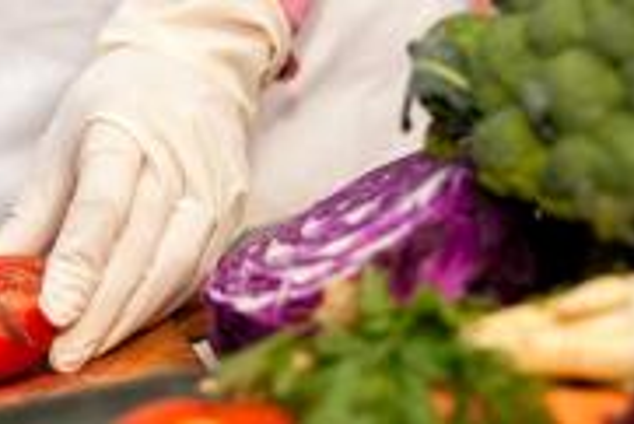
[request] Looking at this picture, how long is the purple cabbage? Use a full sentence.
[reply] The longest side of the purple cabbage is approximately 0.14 m.
